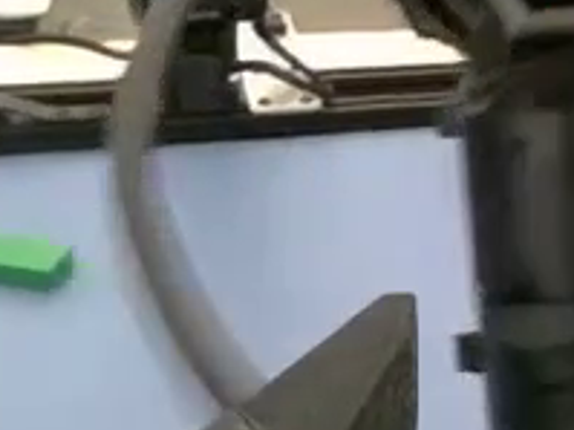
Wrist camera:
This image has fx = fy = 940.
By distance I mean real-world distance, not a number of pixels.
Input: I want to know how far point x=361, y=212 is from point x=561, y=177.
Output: 388 mm.
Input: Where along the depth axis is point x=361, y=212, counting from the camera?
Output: 588 mm.
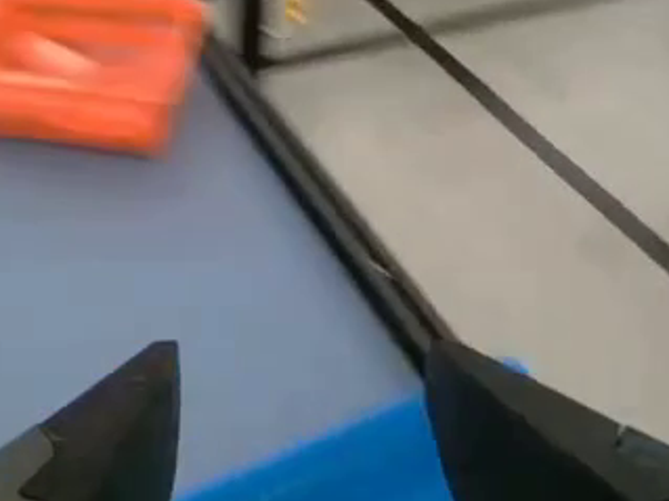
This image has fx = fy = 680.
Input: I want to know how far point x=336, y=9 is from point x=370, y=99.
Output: 497 mm.
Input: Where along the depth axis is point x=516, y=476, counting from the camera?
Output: 81 mm.
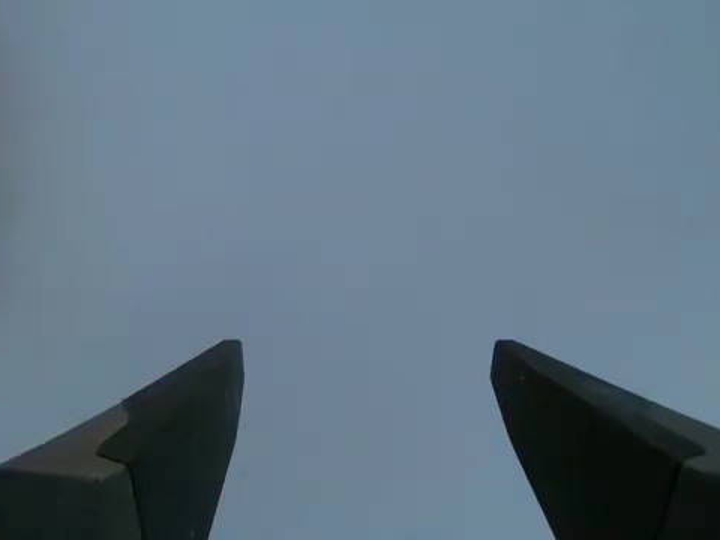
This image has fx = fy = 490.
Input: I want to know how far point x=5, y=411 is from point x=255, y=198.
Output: 142 mm.
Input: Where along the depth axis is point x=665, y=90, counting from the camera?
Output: 329 mm.
